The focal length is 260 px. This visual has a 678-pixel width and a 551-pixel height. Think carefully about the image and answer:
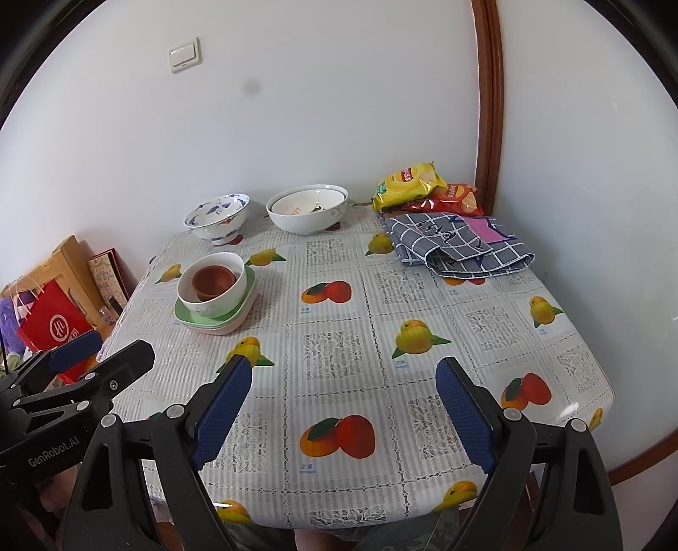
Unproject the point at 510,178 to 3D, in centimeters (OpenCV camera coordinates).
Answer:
(46.7, -31.2, 57.9)

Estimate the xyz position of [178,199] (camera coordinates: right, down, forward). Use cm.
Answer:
(-49.4, -26.6, 63.2)

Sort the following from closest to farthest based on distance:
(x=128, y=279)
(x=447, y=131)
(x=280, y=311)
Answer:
(x=280, y=311) < (x=447, y=131) < (x=128, y=279)

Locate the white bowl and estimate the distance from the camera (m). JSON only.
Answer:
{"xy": [212, 308], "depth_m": 0.344}

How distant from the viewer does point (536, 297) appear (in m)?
0.380

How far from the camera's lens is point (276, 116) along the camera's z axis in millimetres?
544

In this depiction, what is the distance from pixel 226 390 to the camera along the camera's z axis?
0.291ft

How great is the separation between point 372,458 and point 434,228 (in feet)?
1.403

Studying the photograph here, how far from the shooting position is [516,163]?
0.533 m

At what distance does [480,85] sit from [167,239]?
1.066m

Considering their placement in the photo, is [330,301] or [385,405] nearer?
[385,405]

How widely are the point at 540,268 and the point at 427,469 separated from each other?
22.75 inches

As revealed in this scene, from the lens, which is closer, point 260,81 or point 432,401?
point 432,401

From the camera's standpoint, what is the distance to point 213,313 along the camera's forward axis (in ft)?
1.165

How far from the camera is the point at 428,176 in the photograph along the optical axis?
1.785 feet

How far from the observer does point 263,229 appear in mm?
630

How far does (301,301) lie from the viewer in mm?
424

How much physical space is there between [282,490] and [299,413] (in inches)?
3.81
